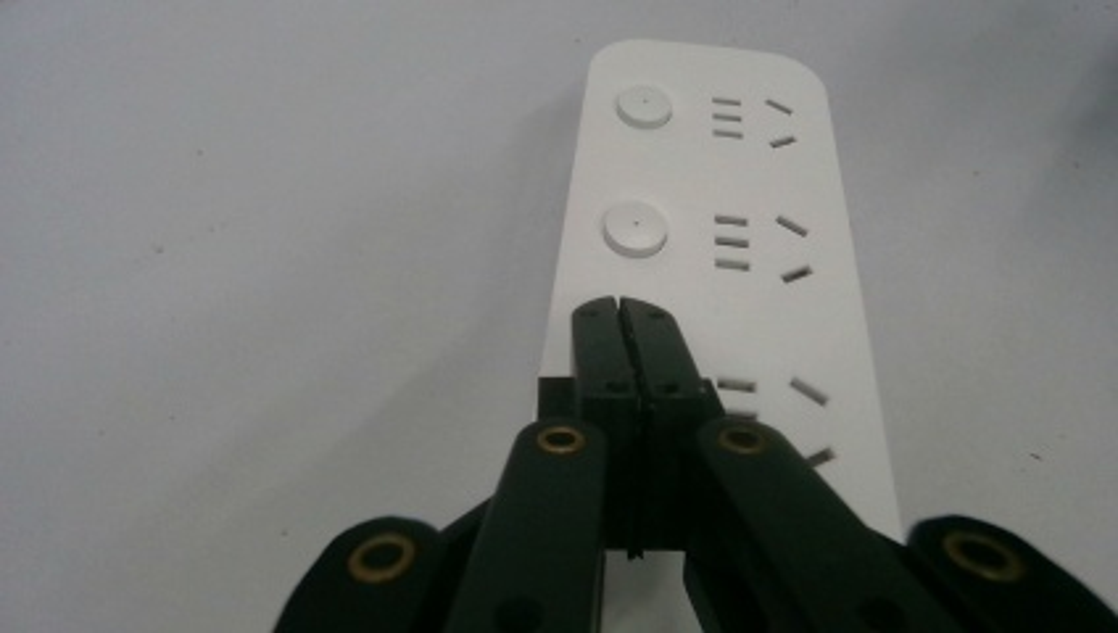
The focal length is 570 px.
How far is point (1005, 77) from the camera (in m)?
0.210
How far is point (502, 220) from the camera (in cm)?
17.0
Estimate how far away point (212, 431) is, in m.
0.134
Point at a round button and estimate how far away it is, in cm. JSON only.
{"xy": [634, 228], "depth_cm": 12.8}
